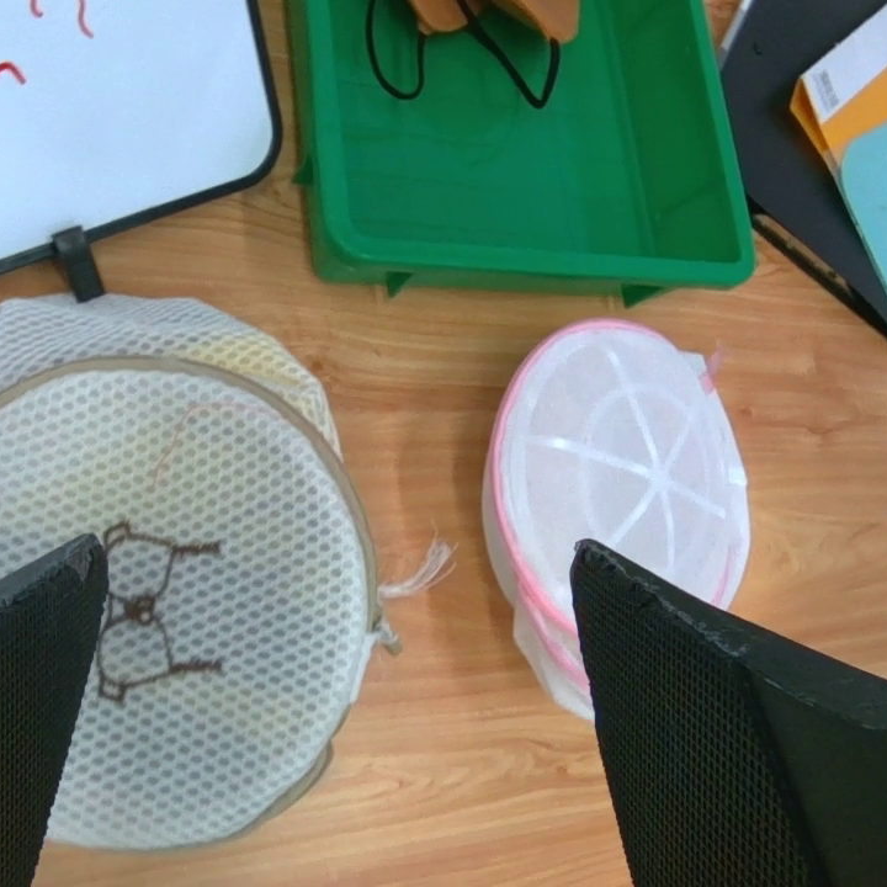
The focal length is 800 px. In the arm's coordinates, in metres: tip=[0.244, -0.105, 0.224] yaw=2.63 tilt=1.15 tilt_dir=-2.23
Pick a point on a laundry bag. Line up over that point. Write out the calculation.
Laundry bag: pixel (113, 417)
Going straight down, the gripper lands at: (215, 596)
Offset right in the picture ≈ -0.036 m
Offset up in the picture ≈ 0.056 m
Picture right, in the arm's axes = (cos(yaw), sin(yaw)) = (cos(2.63), sin(2.63)) = (-0.872, 0.490)
Picture up, in the arm's axes = (-sin(yaw), cos(yaw)) = (-0.490, -0.872)
Move = offset right × picture right + offset up × picture up = -0.036 × (-0.872, 0.490) + 0.056 × (-0.490, -0.872) = (0.004, -0.066) m
New position = tip + move = (0.244, -0.105) + (0.004, -0.066) = (0.248, -0.171) m
Length of the move = √(0.004² + (-0.066)²) = 0.066 m
Already lined up (within 0.02 m)? 0.066 ≥ 0.02, so no
